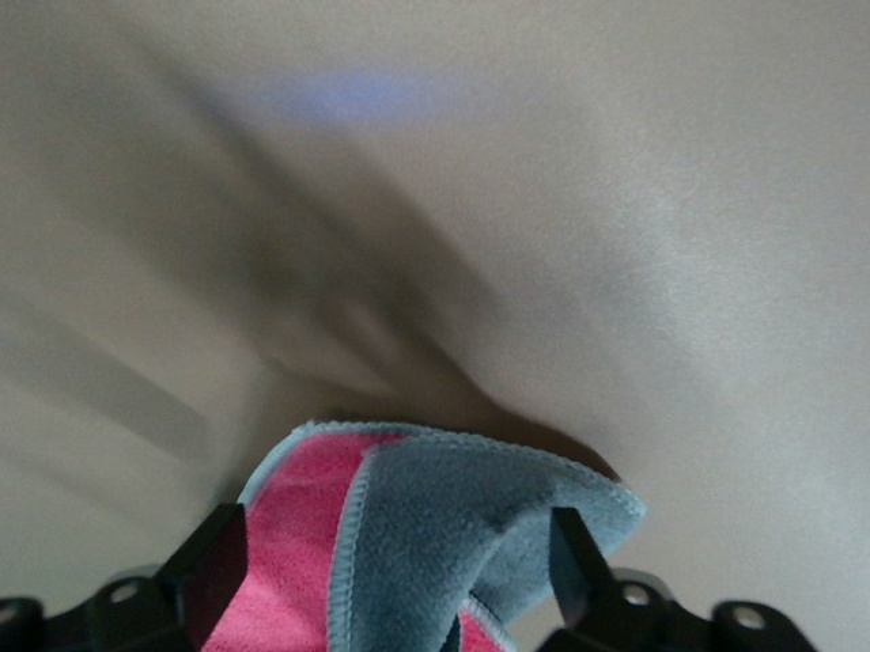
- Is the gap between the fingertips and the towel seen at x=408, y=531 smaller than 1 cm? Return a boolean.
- False
